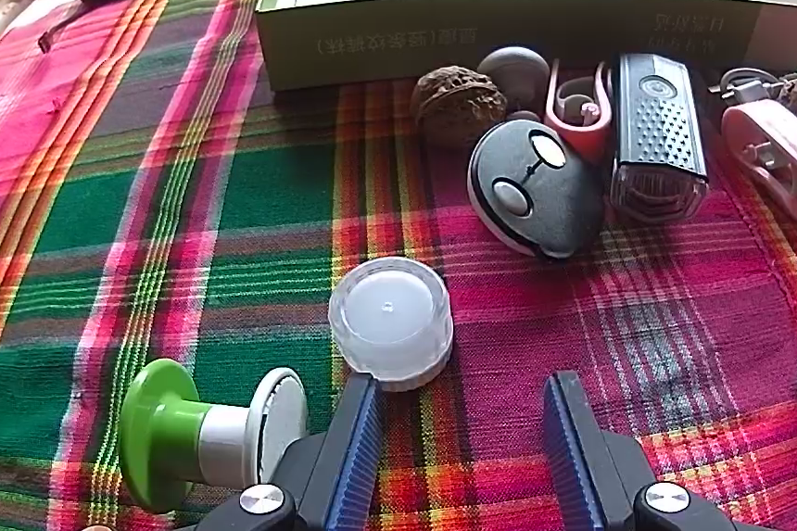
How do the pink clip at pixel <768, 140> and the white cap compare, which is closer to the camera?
The white cap
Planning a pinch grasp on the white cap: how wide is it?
26 millimetres
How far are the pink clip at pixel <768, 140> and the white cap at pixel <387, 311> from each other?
137 millimetres
